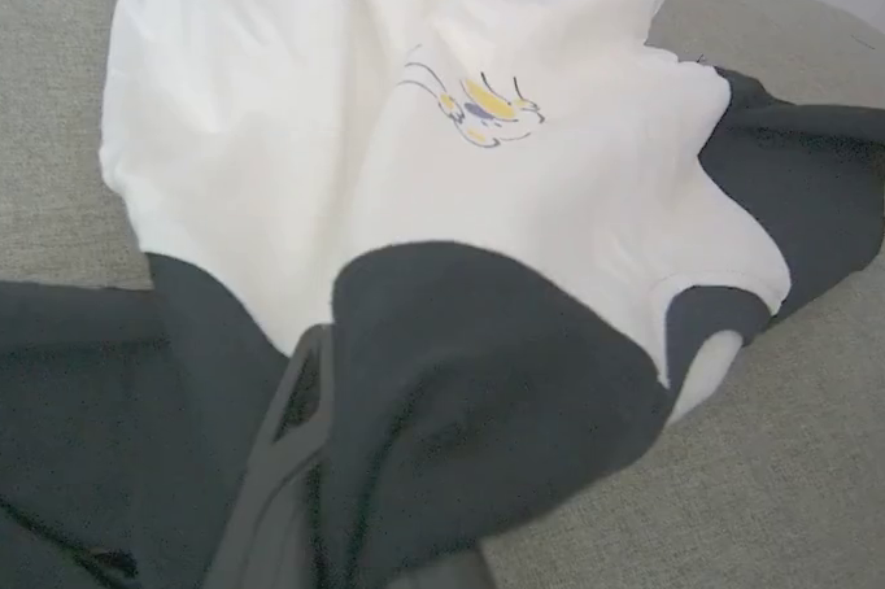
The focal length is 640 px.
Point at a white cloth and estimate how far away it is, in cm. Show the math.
Pixel: (287, 21)
Opposite edges: (104, 96), (702, 143)
Span in the image = √((702 - 104)² + (143 - 96)²) = 600 px
True span ≈ 24.3 cm
Distance = focal length · true span / span in the image = 640 · 24.3 / 600 = 25.9 cm
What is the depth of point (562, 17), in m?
0.30
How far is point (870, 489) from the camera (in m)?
0.22
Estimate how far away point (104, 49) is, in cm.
25.3
